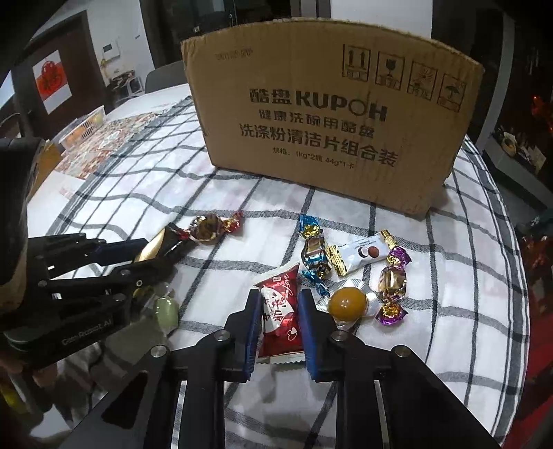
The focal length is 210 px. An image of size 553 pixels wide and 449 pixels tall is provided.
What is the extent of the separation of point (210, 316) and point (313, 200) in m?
0.132

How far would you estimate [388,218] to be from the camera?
0.176 m

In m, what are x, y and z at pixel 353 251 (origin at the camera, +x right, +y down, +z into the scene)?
(0.054, 0.010, 0.150)

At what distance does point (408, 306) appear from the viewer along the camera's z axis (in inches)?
5.03

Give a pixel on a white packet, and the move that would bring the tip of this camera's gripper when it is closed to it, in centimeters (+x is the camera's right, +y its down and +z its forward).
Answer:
[363,254], offset (6.0, -2.4, 1.8)

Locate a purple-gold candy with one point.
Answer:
[392, 282]

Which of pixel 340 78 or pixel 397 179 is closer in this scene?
pixel 340 78

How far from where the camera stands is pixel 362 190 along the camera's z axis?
0.574ft

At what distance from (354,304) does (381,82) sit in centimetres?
14.0

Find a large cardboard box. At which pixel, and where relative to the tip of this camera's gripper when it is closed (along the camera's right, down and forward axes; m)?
(332, 121), offset (0.037, -0.120, 0.004)

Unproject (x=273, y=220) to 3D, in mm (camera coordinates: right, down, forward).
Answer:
(-5, -15, 182)

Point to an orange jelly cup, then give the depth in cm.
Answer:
[346,304], 12.1 cm

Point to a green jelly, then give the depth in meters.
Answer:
[166,313], 0.131 meters

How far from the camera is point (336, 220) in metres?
0.178

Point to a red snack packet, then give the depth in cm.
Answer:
[281, 311], 11.6 cm

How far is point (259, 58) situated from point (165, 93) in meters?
0.793

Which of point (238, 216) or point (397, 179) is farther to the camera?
point (238, 216)

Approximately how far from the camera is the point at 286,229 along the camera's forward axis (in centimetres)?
17.6

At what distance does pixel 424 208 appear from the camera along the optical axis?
0.515 feet

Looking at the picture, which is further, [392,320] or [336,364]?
[392,320]

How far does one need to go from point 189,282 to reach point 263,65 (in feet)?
0.564

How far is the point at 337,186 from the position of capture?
18.3cm

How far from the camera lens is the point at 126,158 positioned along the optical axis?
295 millimetres
